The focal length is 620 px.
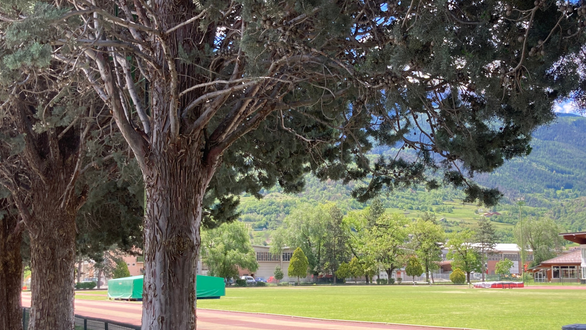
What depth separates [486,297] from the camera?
45.5m

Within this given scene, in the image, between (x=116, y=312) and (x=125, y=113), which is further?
(x=116, y=312)

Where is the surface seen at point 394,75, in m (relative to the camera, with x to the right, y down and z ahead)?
(0.97, -0.86, 5.88)

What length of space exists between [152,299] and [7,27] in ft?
9.95

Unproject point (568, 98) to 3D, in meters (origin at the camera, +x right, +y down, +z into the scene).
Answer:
(2.40, -0.58, 5.20)

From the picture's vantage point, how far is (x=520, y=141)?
25.3 ft

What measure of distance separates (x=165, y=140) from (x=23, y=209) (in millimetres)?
7351

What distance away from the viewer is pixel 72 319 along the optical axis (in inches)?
490

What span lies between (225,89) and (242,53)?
0.46 metres

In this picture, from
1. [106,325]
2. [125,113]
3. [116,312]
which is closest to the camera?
[125,113]

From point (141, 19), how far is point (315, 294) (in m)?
56.4

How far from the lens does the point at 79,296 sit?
73973mm

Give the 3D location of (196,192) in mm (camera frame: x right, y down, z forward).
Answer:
(-1081, 316, 7113)

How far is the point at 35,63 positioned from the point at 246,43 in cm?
225

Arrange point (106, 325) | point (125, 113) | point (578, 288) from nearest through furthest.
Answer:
point (125, 113), point (106, 325), point (578, 288)

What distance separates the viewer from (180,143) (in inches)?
276

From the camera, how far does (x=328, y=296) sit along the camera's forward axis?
2149 inches

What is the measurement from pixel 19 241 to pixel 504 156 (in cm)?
1455

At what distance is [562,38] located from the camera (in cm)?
496

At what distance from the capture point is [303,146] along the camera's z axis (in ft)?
35.2

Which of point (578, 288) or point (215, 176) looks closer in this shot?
point (215, 176)

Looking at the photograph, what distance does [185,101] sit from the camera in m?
7.29

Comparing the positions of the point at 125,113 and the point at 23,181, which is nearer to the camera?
the point at 125,113
